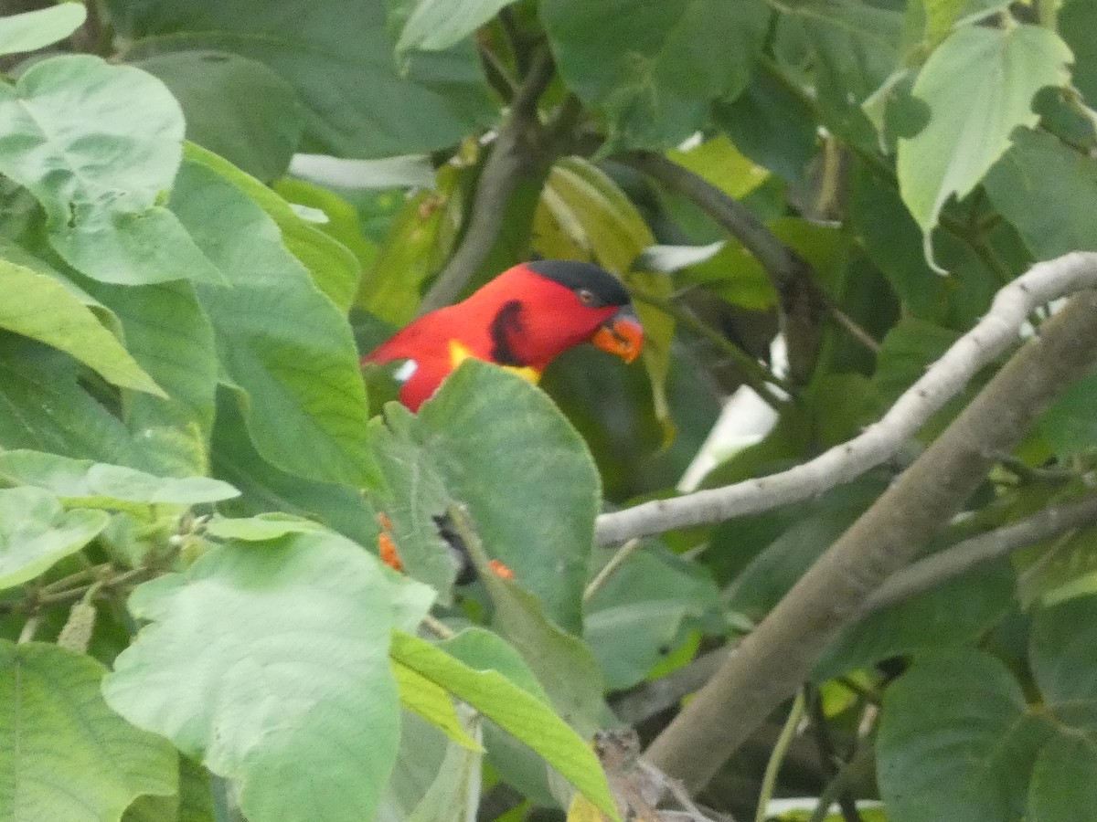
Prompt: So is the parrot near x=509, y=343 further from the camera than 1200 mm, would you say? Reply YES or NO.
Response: NO.

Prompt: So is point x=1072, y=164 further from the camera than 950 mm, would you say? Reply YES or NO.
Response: NO.

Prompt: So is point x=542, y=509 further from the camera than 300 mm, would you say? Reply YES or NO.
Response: YES.

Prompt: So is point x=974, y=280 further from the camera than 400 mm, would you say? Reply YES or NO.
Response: YES.

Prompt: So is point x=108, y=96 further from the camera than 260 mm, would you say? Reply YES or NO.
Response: YES.

